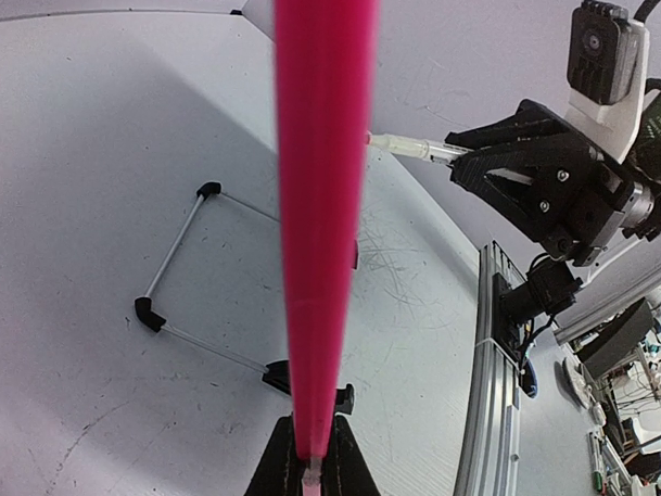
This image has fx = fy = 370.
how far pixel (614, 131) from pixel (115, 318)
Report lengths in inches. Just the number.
13.1
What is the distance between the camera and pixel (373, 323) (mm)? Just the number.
381
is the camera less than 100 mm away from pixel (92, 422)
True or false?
False
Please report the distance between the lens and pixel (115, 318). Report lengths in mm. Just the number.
212
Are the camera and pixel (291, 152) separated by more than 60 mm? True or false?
False
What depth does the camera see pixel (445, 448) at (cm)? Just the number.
33.9
